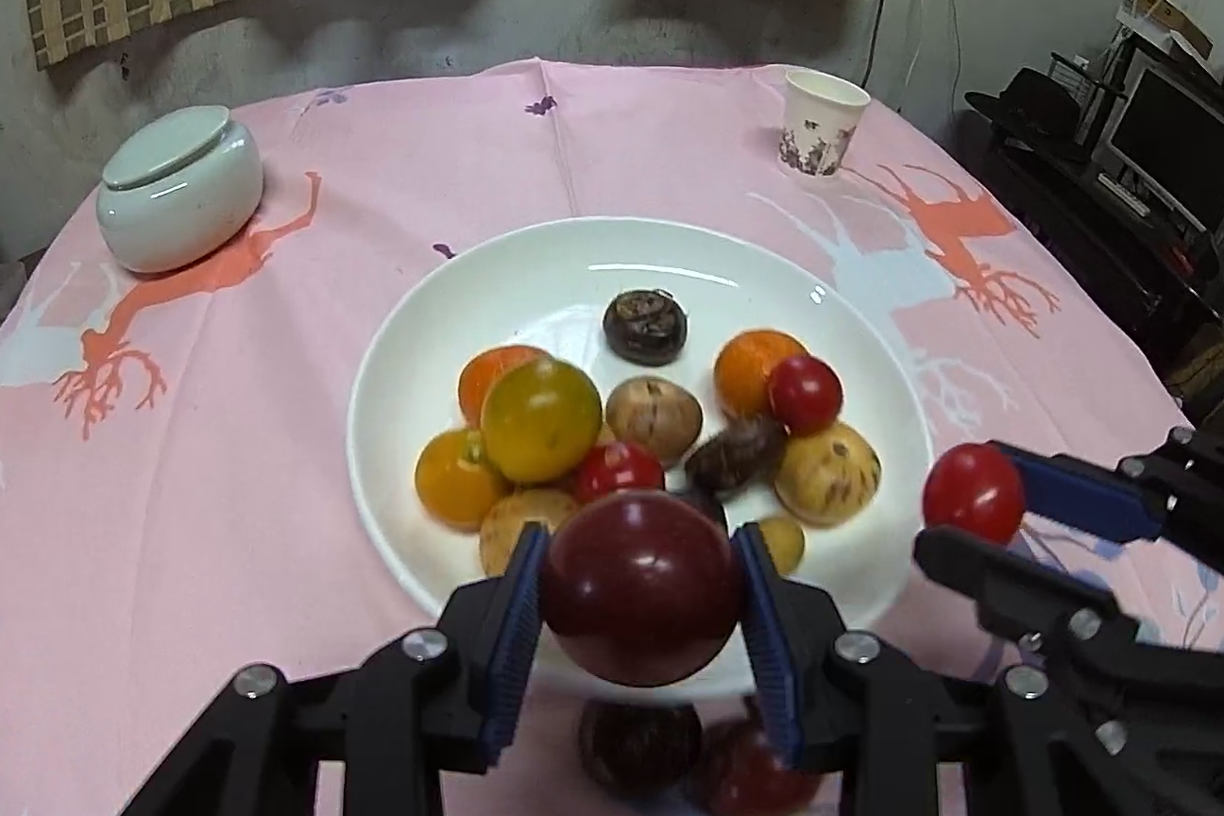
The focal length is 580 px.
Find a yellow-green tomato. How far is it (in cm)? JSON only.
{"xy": [541, 420], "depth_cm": 17.7}
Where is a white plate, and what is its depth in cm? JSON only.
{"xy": [412, 354], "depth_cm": 25.4}
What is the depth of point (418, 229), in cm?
34.4
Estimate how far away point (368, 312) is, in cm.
29.6
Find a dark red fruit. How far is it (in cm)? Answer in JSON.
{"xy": [638, 591], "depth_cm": 9.3}
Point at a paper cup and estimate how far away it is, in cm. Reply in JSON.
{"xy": [820, 123], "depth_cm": 40.8}
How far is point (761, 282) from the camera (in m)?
0.32
